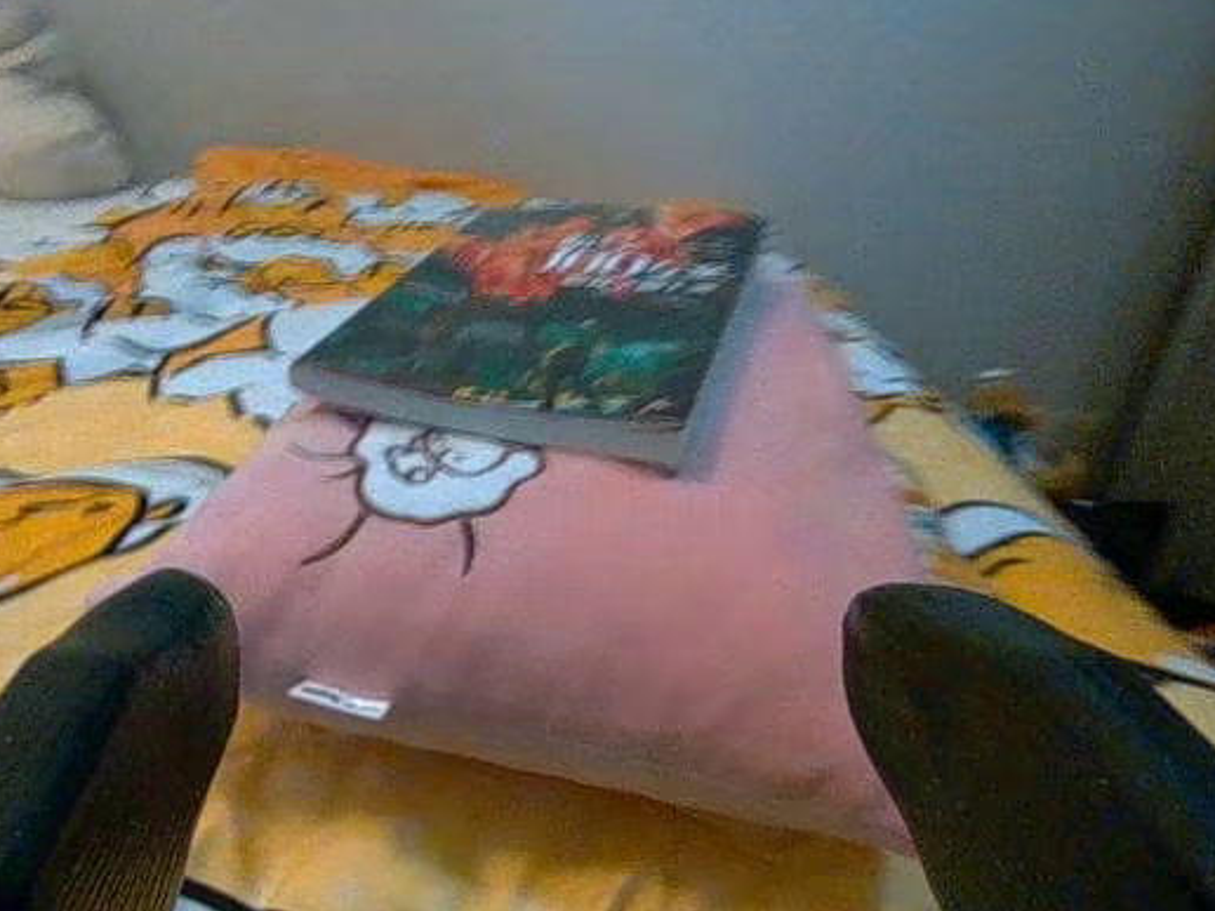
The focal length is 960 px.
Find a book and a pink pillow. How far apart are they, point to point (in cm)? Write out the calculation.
Book: at (554, 311), depth ≈ 37.9 cm
Pink pillow: at (613, 596), depth ≈ 28.0 cm
Difference in the image plane ≈ 10.6 cm
Depth difference = 37.9 − 28.0 = 9.9 cm
Total distance = √(difference in the image plane² + depth difference²) = √(10.6² + 9.9²) = 14.5 cm
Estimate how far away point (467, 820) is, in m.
0.318
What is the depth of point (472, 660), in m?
0.276
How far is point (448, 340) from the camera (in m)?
0.364
